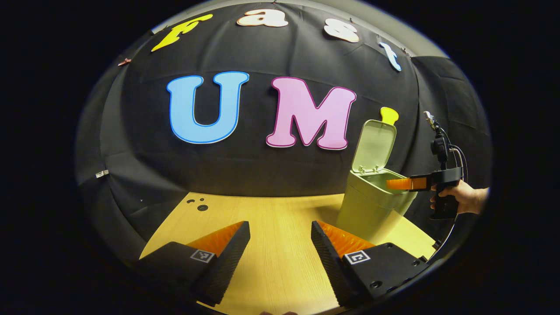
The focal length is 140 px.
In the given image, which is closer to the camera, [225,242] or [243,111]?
[225,242]

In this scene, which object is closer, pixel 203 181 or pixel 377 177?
pixel 377 177

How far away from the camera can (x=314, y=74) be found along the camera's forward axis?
42.6cm

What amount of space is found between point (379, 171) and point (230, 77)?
2.200 ft

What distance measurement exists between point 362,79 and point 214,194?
93.2 centimetres

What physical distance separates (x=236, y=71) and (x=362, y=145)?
0.509 m

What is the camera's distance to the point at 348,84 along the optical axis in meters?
0.452

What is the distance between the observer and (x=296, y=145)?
0.540m

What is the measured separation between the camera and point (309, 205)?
0.615 meters

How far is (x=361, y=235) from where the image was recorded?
0.308 meters

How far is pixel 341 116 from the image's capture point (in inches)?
19.90

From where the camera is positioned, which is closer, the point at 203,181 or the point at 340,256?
the point at 340,256

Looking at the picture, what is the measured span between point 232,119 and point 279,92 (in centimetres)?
19.8

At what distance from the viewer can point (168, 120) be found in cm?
40.8

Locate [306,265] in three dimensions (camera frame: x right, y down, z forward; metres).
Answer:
(0.075, 0.346, 0.294)

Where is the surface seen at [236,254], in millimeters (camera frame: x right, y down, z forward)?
(-37, 90, 89)

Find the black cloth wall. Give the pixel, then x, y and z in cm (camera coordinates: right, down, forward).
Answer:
[262, 170], at (-7.5, 4.8, 57.2)

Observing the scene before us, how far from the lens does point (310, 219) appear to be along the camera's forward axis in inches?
20.51
